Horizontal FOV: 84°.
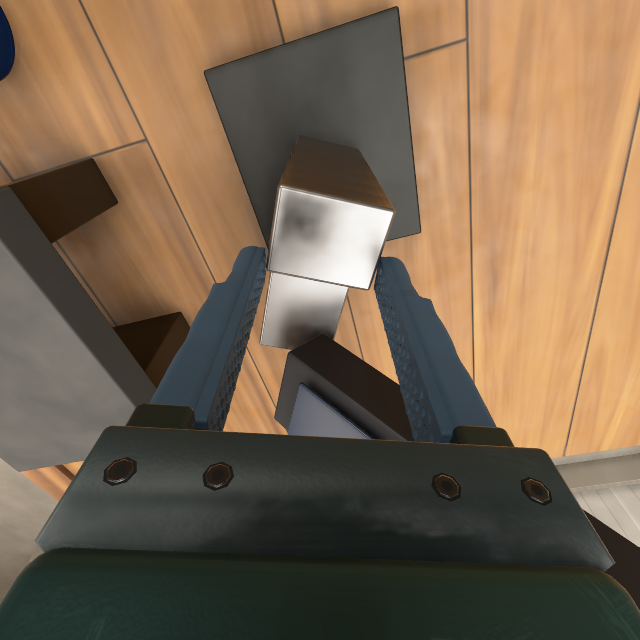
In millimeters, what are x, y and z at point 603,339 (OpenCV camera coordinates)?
(331, 23, 409)

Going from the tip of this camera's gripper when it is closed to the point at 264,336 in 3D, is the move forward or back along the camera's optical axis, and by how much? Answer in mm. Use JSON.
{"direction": "forward", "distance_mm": 71}

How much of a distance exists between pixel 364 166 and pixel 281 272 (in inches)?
3.96

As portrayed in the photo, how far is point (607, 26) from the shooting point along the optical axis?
0.824 ft

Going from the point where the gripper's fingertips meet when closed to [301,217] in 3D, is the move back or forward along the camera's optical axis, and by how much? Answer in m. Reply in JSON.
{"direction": "back", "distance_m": 0.020}

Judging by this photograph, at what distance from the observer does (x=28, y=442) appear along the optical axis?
0.276 m

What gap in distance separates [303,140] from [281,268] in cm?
13.7

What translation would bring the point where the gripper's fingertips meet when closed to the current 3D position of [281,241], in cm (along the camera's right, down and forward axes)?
(-1.7, -0.9, -1.4)

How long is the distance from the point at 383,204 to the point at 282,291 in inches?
3.60

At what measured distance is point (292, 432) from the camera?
0.216 meters

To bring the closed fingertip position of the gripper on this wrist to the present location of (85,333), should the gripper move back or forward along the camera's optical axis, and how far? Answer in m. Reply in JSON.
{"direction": "forward", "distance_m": 0.058}

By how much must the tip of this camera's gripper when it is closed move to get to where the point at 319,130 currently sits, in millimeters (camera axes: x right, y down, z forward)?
(-1, -121, 103)

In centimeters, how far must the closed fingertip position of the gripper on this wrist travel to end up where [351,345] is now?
25.5

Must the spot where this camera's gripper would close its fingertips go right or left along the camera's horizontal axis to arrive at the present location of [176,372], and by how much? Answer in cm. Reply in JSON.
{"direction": "left", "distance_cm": 3.7}

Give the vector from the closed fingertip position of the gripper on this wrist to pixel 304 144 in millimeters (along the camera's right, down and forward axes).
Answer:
(-11, -93, 69)

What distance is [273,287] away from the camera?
21.6 cm

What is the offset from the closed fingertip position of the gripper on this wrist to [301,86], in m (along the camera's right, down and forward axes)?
(-0.014, -0.144, 0.088)

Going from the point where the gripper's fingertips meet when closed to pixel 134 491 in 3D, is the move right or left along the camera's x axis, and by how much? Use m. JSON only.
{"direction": "left", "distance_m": 0.028}

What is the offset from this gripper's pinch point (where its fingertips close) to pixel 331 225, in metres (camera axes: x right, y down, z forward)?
(0.004, -0.015, -0.018)

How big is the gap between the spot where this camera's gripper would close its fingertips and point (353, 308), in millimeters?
221
